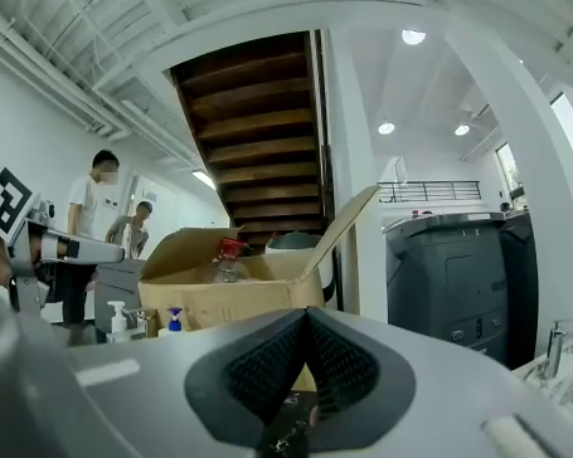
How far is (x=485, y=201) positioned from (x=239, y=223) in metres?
6.73

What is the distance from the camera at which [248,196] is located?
7.391 ft

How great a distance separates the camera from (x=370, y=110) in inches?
163.80

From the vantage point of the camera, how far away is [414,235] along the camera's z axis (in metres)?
0.67

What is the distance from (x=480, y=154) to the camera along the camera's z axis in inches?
161.90

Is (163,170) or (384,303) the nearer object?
(384,303)

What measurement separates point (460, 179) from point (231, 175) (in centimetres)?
660.2

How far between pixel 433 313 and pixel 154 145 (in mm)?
3301

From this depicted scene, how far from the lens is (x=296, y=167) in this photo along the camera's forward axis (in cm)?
192.1

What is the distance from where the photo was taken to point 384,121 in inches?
174.89

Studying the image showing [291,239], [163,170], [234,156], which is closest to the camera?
[291,239]

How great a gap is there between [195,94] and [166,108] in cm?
59.4

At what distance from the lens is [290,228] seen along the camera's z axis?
248.0cm

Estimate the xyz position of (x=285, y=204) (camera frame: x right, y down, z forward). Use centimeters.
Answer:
(-1.8, -30.3, 233.1)

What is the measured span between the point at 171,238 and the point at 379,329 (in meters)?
0.58

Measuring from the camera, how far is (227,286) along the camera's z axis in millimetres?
415

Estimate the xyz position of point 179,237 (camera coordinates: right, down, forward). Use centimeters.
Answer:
(-32.4, 2.7, 54.8)

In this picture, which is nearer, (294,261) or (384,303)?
(384,303)

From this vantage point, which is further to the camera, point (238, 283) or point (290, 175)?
point (290, 175)

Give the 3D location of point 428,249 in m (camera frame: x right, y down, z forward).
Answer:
(0.557, 0.089, 0.628)

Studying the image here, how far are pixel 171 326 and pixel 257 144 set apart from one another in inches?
69.65

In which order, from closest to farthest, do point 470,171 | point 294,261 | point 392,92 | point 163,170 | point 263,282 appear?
point 263,282 → point 294,261 → point 163,170 → point 392,92 → point 470,171

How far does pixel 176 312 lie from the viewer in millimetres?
413
